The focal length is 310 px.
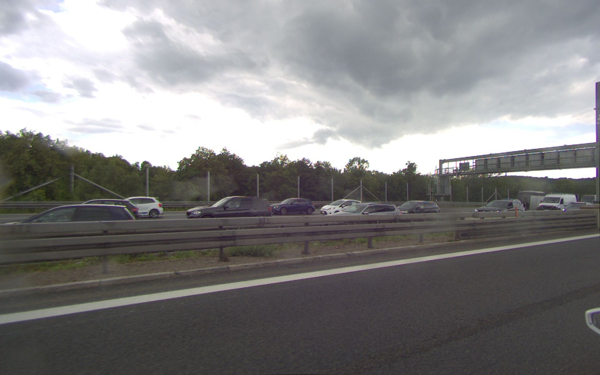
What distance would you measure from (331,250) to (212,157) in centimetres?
6381

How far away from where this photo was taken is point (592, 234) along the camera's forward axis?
12008mm

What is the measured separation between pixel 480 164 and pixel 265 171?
41578 mm

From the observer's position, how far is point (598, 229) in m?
13.9

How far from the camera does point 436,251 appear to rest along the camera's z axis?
7613 mm

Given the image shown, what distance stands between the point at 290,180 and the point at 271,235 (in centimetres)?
6288

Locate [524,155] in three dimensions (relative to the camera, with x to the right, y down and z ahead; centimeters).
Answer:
(3211, -475, 4441)

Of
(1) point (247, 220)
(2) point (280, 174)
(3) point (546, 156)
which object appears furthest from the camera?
(2) point (280, 174)

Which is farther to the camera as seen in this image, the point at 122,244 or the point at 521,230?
the point at 521,230

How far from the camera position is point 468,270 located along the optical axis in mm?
6236

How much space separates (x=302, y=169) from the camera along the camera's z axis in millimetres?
78843

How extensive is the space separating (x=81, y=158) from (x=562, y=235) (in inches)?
2821

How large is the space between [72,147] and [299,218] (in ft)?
189

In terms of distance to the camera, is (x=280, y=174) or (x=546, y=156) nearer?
(x=546, y=156)

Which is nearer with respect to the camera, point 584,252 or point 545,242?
point 584,252

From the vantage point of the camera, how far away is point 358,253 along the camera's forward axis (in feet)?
24.2

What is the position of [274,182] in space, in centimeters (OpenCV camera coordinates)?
(-632, -157, 6968)

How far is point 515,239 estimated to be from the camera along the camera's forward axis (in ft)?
33.1

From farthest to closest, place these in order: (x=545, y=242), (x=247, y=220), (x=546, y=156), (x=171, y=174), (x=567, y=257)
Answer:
(x=171, y=174)
(x=546, y=156)
(x=545, y=242)
(x=567, y=257)
(x=247, y=220)

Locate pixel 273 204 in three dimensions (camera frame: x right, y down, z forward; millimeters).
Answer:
(-1665, 809, 17707)

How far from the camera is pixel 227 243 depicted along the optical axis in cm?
601

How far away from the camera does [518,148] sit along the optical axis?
44992 mm

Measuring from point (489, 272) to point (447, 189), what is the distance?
54825 millimetres
